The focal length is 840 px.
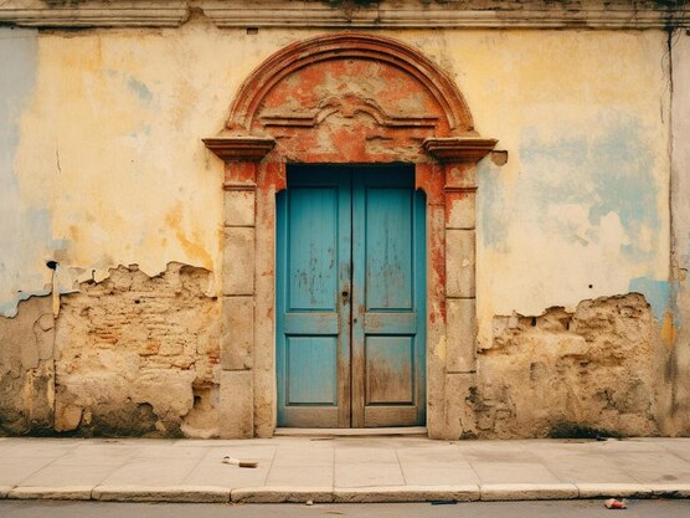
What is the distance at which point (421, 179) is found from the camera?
7.98 meters

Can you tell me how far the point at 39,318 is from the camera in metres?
7.90

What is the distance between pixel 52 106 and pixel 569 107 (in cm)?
492

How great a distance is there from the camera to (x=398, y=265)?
27.1 feet

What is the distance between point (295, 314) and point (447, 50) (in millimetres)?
2932

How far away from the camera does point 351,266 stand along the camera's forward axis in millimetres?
8218

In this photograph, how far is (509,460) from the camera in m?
6.92

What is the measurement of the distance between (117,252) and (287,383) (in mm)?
2048

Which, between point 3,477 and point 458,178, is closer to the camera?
point 3,477

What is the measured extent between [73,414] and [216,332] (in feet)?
5.05

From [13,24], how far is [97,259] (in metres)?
2.38

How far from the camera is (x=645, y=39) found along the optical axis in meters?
8.02

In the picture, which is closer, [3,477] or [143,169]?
[3,477]

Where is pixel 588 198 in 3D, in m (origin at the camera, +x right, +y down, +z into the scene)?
(2.33, -0.58, 7.96)

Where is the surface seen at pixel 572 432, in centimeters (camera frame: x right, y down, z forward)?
(215, 164, 786)

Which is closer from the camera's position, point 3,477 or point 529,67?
point 3,477

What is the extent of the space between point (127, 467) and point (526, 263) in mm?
4015

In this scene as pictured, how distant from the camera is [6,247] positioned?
793 centimetres

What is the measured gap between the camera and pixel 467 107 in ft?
26.0

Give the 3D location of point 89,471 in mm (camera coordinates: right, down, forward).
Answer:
(-1994, 1659, 6546)

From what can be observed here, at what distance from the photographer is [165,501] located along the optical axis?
5998 millimetres
